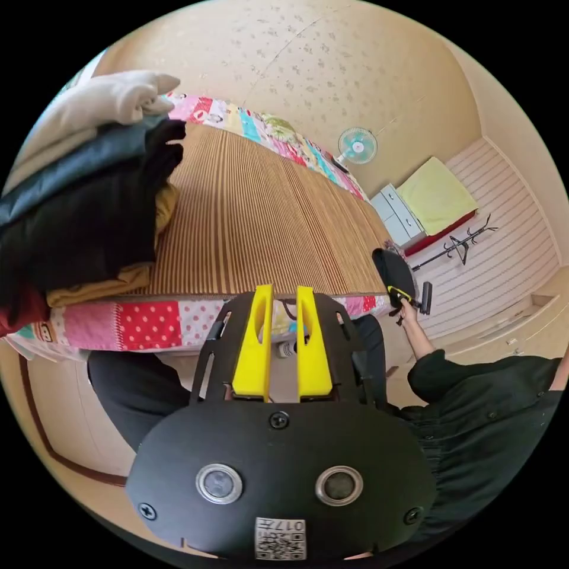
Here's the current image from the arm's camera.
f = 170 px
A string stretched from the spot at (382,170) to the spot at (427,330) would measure 3.5 m.
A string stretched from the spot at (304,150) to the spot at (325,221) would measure 1.3 m.
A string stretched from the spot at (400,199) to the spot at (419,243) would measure 1.0 m.
